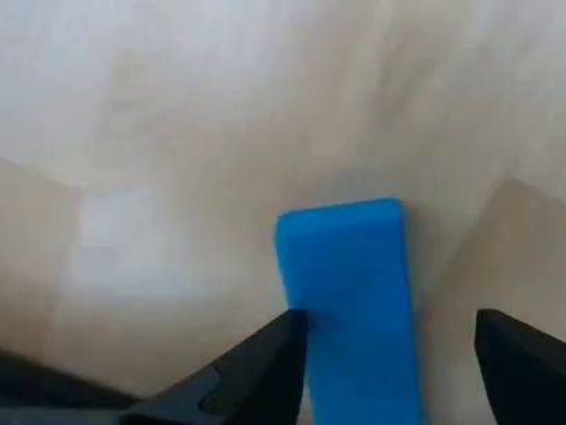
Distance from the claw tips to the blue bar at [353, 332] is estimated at 0.3 inches.
